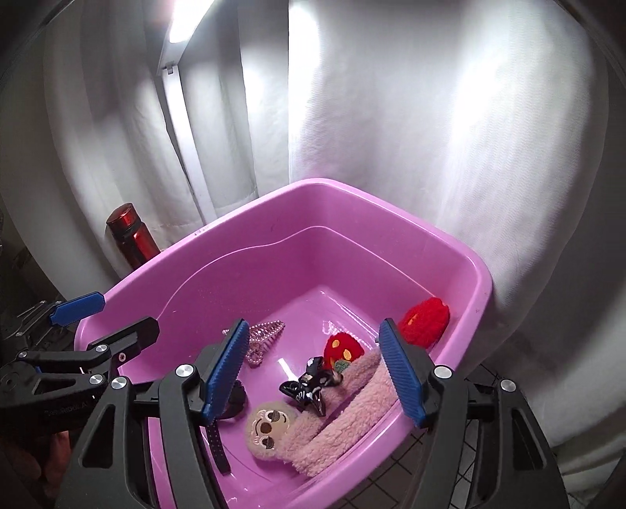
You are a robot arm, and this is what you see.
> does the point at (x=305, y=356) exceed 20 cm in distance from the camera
Yes.
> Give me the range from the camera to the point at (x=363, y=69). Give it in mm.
Roughly 196 mm.
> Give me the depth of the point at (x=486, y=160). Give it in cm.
Its depth is about 14.3 cm.
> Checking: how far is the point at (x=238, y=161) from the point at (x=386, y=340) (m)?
Roughly 0.476 m.
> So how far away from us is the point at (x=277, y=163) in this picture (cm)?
43.2 cm from the camera.
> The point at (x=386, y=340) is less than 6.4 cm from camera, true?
No.
